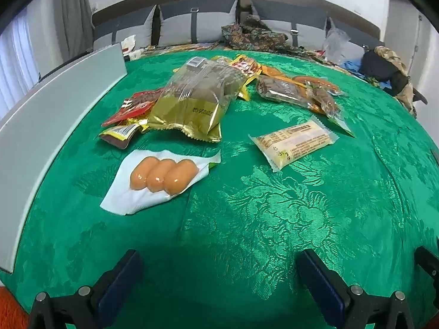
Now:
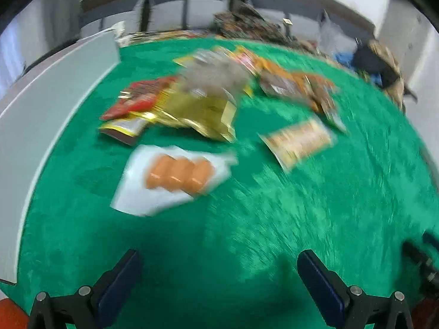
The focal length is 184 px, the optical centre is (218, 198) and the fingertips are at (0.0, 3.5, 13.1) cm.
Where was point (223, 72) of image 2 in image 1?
[213, 76]
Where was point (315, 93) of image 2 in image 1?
[316, 95]
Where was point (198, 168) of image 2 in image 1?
[182, 169]
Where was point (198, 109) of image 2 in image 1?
[185, 112]
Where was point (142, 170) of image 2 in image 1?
[130, 172]
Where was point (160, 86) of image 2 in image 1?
[159, 94]
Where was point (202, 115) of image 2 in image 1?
[189, 118]
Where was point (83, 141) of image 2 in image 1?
[84, 146]
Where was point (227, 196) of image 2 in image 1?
[209, 196]
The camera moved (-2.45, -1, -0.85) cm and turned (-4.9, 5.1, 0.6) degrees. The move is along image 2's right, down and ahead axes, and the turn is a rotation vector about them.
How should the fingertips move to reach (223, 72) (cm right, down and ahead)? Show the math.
In image 1: (213, 76)
Lens distortion: too large to triangulate
Depth by eye ≈ 14.9 cm
Right of the camera ≈ 0.5 cm
Down from the camera ≈ -12.4 cm
Offset = (right, down, depth) - fingertips = (0.5, -12.4, 14.9) - (0.0, 3.5, 13.1) = (0.5, -15.9, 1.8) cm
Between the fingers? no
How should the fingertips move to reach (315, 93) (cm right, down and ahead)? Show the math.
In image 1: (316, 95)
Lens distortion: too large to triangulate
Depth by eye ≈ 21.9 cm
Right of the camera ≈ 15.0 cm
Down from the camera ≈ -16.2 cm
Offset = (right, down, depth) - fingertips = (15.0, -16.2, 21.9) - (0.0, 3.5, 13.1) = (15.0, -19.7, 8.8) cm
Between the fingers? no
